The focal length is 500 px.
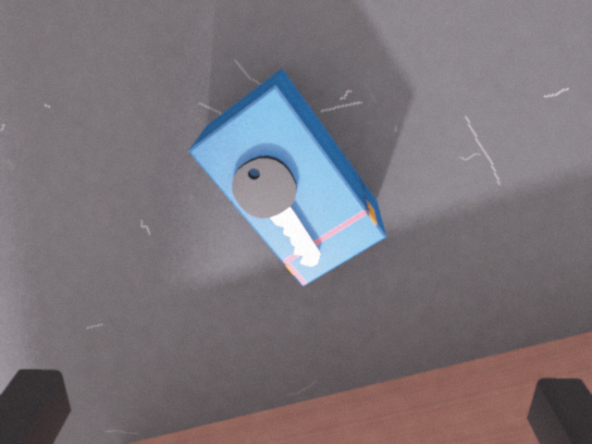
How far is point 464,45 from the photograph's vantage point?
0.590 ft

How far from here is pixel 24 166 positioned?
20.7cm

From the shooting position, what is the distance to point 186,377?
0.833 ft

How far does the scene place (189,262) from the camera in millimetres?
224

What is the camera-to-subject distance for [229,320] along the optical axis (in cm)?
23.7

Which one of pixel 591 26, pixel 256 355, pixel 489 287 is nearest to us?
pixel 591 26

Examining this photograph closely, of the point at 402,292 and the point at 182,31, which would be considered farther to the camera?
the point at 402,292

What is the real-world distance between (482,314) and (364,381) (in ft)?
0.217

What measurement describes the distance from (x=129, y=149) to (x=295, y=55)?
0.076 meters

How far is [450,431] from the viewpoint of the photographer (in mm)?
212

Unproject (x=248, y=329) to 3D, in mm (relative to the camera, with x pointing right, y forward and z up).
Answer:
(-23, 239, -51)

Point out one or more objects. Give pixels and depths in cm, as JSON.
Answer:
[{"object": "key", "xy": [274, 201], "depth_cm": 17.0}, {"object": "box", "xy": [314, 168], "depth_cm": 16.7}]

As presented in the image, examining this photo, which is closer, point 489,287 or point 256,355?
point 489,287

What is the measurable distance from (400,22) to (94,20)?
0.357ft

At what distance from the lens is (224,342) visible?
24.3 centimetres

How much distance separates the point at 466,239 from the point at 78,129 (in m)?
0.165

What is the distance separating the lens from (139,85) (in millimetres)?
190

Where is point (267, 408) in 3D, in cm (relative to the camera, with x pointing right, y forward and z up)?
(-1.5, 26.1, -9.6)
